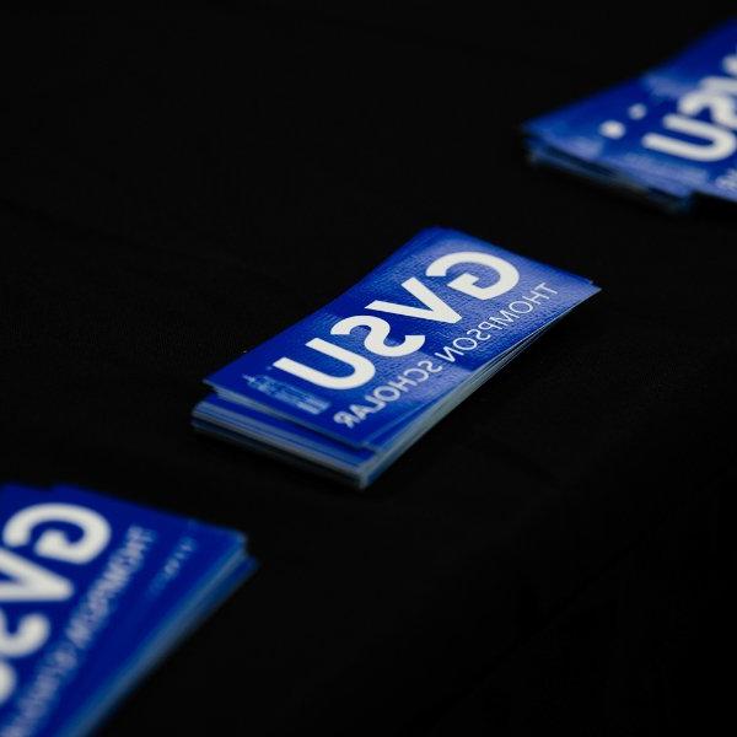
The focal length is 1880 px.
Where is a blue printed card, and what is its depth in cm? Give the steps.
Pixel: (388, 353)
Edge pixels: (222, 437), (554, 268)
Apparent size = sqrt((554 - 222)**2 + (437 - 268)**2) = 373 px
Actual size ~ 10.5 cm
Distance from the camera = focal length * actual size / apparent size = 1880 * 10.5 / 373 = 52.9 cm
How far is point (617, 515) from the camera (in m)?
0.524
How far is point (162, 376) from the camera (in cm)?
54.8
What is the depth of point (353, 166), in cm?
67.0
